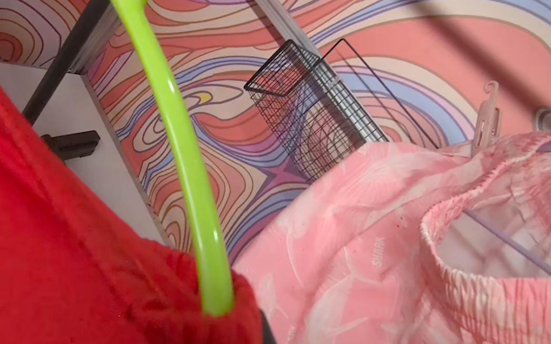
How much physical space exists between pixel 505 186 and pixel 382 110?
28.3 centimetres

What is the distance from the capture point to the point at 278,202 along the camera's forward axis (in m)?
0.693

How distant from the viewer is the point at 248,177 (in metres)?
0.710

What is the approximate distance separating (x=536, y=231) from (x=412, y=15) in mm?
389

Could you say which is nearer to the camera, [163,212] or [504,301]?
[504,301]

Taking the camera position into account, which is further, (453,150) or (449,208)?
(453,150)

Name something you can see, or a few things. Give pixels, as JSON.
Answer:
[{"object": "hanger", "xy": [170, 98]}]

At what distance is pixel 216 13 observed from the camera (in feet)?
2.300

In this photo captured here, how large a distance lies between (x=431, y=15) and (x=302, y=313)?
0.464 meters

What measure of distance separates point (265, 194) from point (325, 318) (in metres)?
0.376

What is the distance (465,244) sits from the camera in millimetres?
340

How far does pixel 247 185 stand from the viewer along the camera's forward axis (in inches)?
28.06

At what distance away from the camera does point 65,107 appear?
2.331 feet

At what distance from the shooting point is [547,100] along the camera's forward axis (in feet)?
1.728

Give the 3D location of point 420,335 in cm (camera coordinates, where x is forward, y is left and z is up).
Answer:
(28.4, -10.1, -10.7)

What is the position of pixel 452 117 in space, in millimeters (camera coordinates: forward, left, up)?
(571, -262, 80)

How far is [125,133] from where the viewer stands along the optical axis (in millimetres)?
811

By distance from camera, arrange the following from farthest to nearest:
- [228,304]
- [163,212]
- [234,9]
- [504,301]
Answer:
[163,212], [234,9], [504,301], [228,304]
